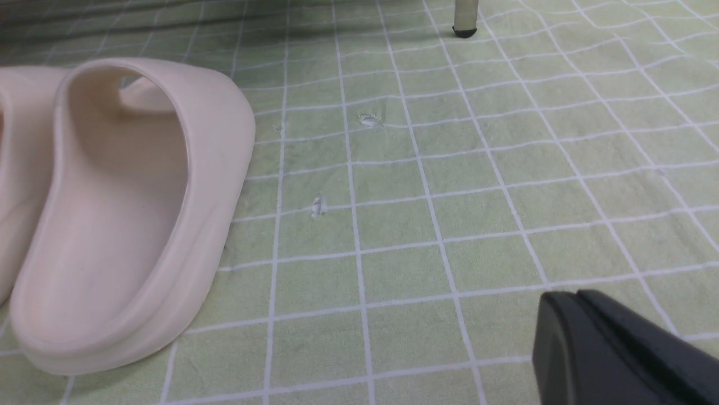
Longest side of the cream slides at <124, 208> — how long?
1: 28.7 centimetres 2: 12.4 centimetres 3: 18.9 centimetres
3
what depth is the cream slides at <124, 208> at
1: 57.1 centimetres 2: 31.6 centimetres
2
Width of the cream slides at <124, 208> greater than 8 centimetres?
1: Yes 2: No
1
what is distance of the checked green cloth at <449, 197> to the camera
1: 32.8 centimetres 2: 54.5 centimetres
1
